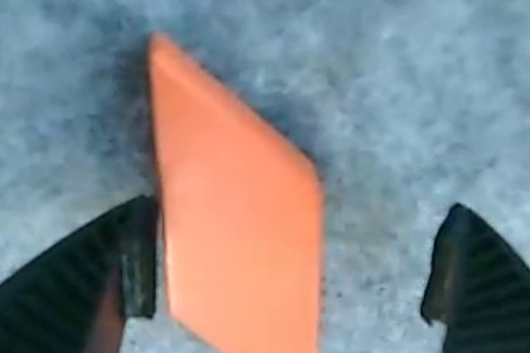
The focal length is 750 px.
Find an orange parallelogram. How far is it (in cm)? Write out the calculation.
Location: (242, 198)
Edge pixels: (165, 227), (322, 214)
Size in the image = sqrt((322 - 165)^2 + (227 - 214)^2) = 158 px
Real size ≈ 2.4 cm
Distance from the camera = focal length * real size / size in the image = 750 * 2.4 / 158 = 11.4 cm
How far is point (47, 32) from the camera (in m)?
0.111
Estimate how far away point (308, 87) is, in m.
0.115
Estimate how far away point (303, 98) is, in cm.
11.6
